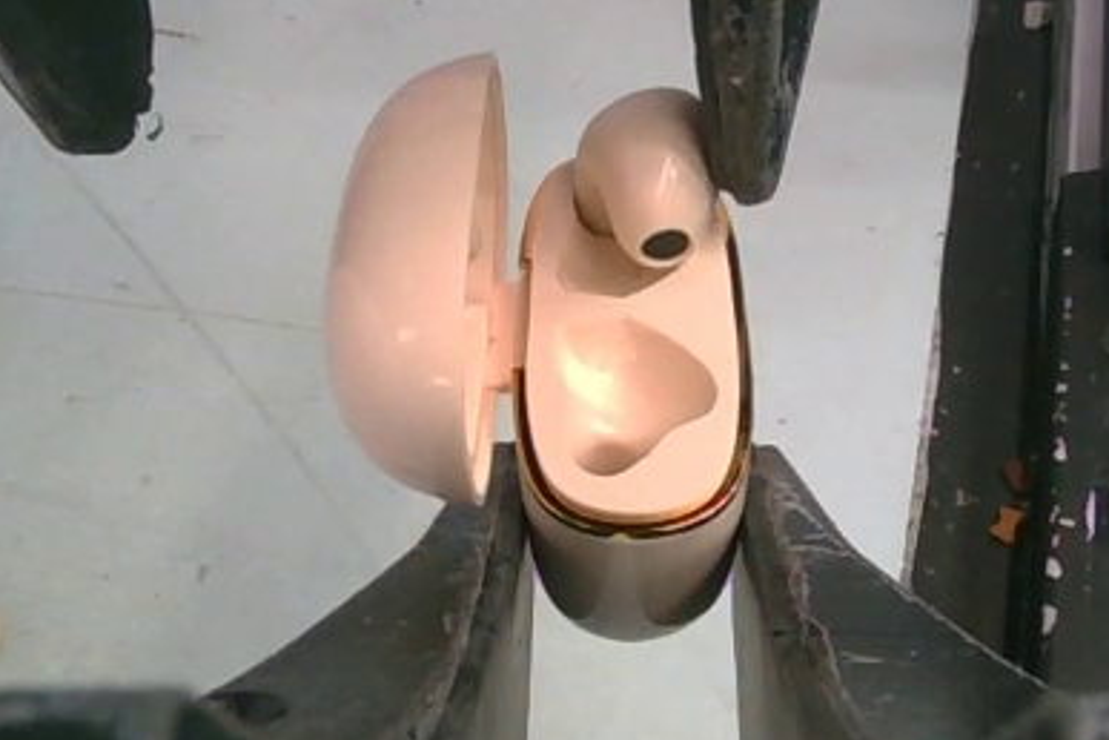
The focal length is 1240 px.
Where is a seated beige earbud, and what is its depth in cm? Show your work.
Pixel: (646, 196)
Edges: (624, 97), (662, 268)
Size in pixels = √((662 − 624)² + (268 − 97)²) = 175 px
True size ≈ 1.9 cm
Depth = focal length × true size / size in pixels = 1240 × 1.9 / 175 = 13.5 cm
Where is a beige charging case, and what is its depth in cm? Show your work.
Pixel: (586, 334)
Edges: (342, 213), (745, 478)
Size in pixels = √((745 − 342)² + (478 − 213)²) = 482 px
True size ≈ 4.4 cm
Depth = focal length × true size / size in pixels = 1240 × 4.4 / 482 = 11.3 cm
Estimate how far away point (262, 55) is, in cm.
41.5
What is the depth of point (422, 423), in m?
0.103
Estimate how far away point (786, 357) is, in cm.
33.7
